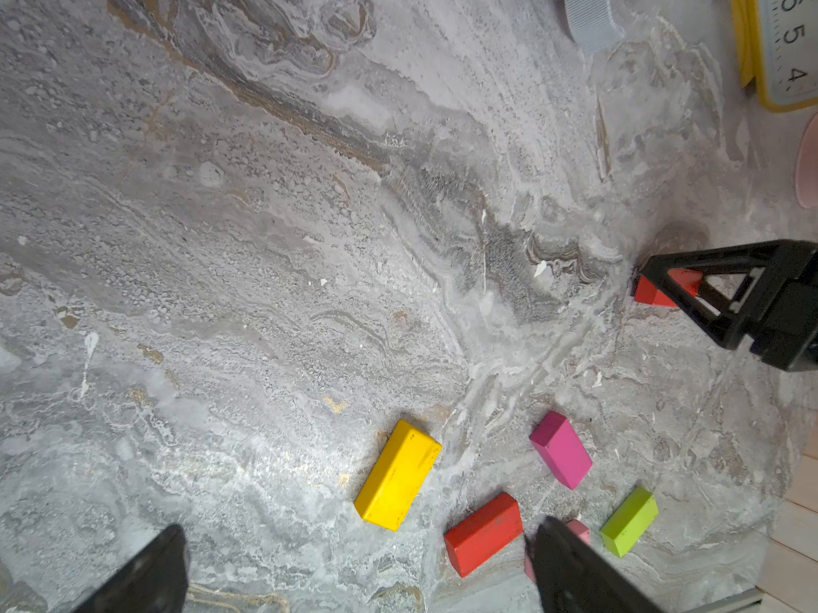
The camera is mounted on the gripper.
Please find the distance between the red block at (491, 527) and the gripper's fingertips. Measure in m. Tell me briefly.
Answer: 0.210 m.
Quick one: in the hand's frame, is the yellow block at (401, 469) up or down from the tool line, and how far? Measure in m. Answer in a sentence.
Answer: It's 0.082 m down in the gripper's frame.
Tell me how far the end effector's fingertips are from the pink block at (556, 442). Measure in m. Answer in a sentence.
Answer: The pink block at (556, 442) is 0.231 m away.
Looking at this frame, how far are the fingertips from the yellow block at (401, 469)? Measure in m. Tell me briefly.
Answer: Something like 0.130 m.
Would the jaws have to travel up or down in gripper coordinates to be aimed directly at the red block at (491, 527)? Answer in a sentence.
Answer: To aim directly at the red block at (491, 527), the end effector must shift, in its own frame, down.
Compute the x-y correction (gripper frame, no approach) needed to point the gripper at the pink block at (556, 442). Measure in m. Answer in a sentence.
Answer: The gripper should go 0.146 m right and 0.106 m down.
